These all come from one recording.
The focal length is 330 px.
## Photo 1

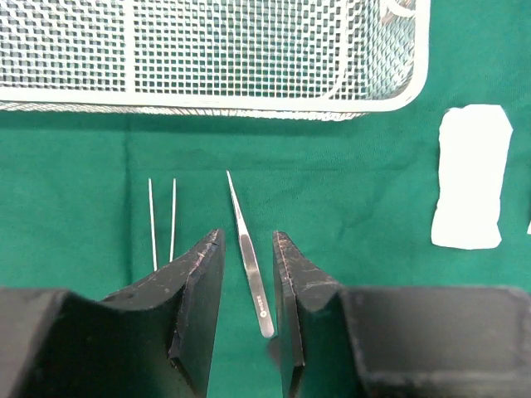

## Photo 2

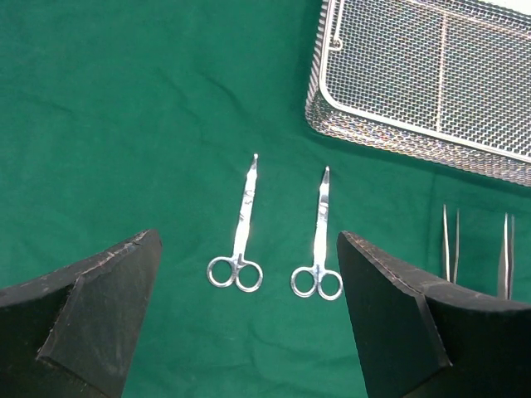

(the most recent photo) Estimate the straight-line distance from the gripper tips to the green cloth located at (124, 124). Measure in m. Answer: 0.243
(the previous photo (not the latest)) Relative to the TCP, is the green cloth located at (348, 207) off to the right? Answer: yes
